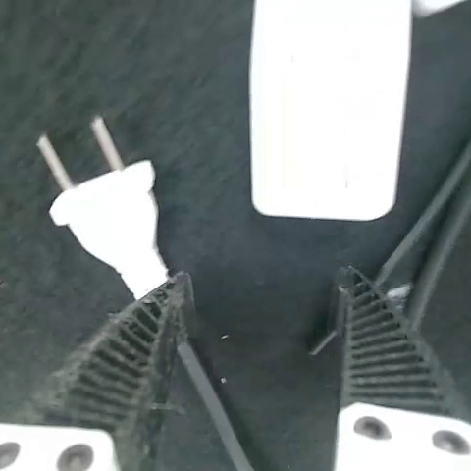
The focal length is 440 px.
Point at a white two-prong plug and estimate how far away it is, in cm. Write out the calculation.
Pixel: (109, 211)
Edge pixels: (52, 219), (155, 201)
Apparent size = sqrt((155 - 52)**2 + (219 - 201)**2) = 105 px
Actual size ~ 2.6 cm
Distance from the camera = focal length * actual size / apparent size = 440 * 2.6 / 105 = 10.9 cm
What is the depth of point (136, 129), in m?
0.110
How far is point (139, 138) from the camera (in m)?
0.111
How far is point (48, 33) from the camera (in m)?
0.101
